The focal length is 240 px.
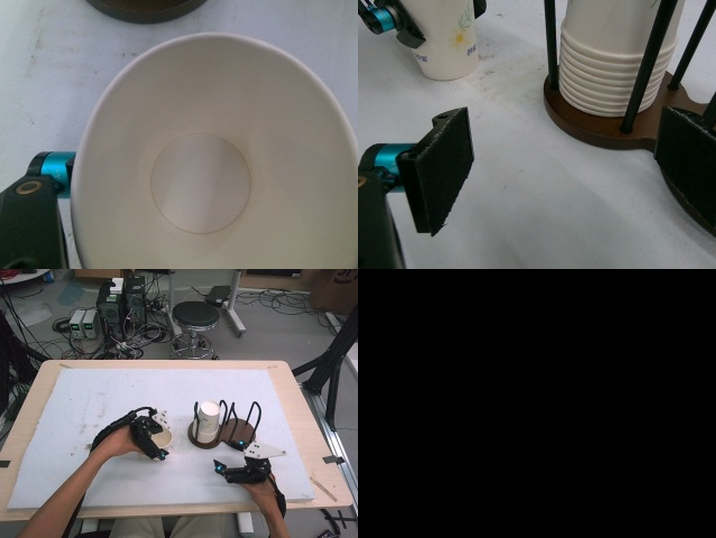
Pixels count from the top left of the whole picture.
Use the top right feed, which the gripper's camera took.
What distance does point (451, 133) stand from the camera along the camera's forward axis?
8.9 centimetres

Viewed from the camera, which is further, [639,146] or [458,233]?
[639,146]

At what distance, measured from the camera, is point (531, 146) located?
0.162 meters

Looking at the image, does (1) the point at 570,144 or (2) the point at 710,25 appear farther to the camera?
(2) the point at 710,25

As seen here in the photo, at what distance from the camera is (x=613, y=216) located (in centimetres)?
12.6

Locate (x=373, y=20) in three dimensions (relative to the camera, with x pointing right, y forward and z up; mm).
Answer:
(-113, 170, 78)

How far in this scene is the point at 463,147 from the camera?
0.099 meters

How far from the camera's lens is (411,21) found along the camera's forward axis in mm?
177

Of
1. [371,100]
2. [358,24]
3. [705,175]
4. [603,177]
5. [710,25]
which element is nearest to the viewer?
[705,175]

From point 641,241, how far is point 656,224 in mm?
13

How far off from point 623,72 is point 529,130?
0.073m

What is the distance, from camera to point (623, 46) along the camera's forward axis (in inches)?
5.02

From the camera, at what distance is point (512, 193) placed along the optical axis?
0.455 ft

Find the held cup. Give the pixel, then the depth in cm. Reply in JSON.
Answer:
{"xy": [446, 38], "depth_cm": 19.2}

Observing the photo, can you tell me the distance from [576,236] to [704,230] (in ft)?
0.212

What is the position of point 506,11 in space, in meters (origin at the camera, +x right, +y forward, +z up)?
(-0.042, 0.337, 0.170)

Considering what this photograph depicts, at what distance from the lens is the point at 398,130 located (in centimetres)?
17.8

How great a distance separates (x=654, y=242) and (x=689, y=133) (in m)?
0.064
